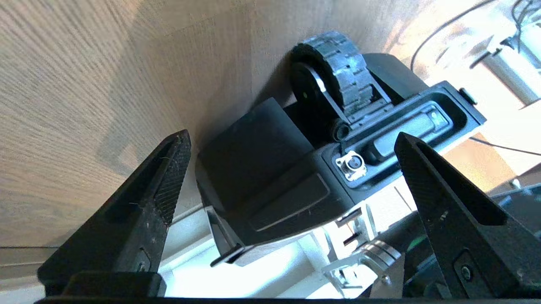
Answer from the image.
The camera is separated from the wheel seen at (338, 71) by 35.5cm.
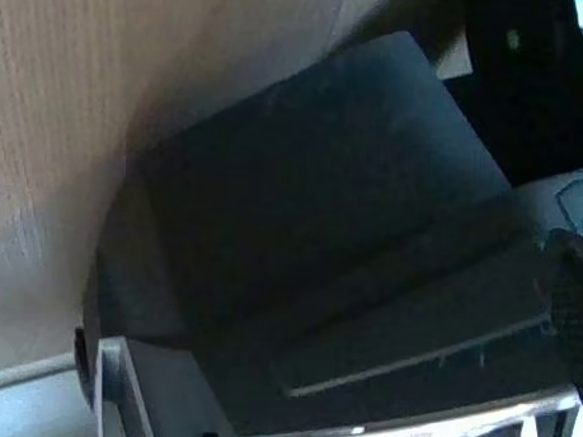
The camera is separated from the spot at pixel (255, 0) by 45.4cm.
